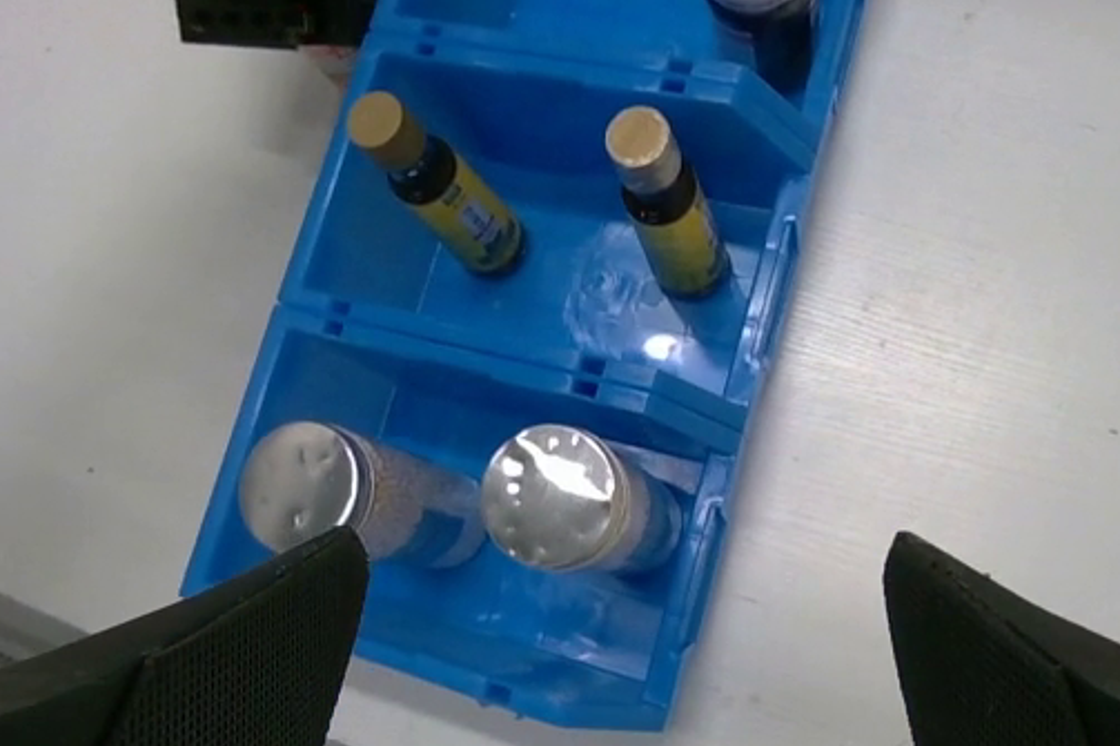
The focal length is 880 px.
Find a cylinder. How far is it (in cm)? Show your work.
Pixel: (566, 504)
Edge pixels: (579, 570), (583, 429)
Span in pixels = √((583 − 579)² + (570 − 429)²) = 141 px
Real span ≈ 5.5 cm
Distance from the camera = focal length × real span / span in pixels = 880 × 5.5 / 141 = 34.3 cm
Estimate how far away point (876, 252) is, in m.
0.49
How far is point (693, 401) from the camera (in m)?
0.40
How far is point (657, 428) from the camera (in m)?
0.41
